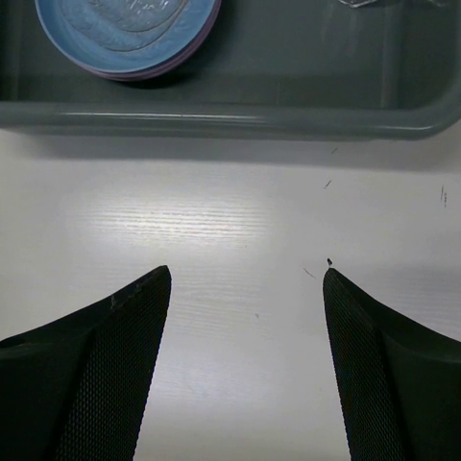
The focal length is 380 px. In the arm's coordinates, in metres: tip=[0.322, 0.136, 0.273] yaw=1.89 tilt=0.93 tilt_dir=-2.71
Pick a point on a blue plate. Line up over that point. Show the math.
Blue plate: pixel (113, 37)
Where the gripper would land: (292, 257)
Gap right in the image: about -0.190 m
Gap up in the image: about 0.235 m
Image right, in the arm's axes = (cos(yaw), sin(yaw)) = (cos(1.89), sin(1.89)) = (-0.314, 0.949)
Image up, in the arm's axes = (-sin(yaw), cos(yaw)) = (-0.949, -0.314)
Move = gap right * image right + gap up * image up = -0.190 * (-0.314, 0.949) + 0.235 * (-0.949, -0.314) = (-0.163, -0.254) m
Target = tip + move = (0.322, 0.136) + (-0.163, -0.254) = (0.159, -0.118) m
Distance to move = sqrt((-0.163)^2 + (-0.254)^2) = 0.302 m
Lined up already (within 0.02 m)? 0.302 >= 0.02, so no
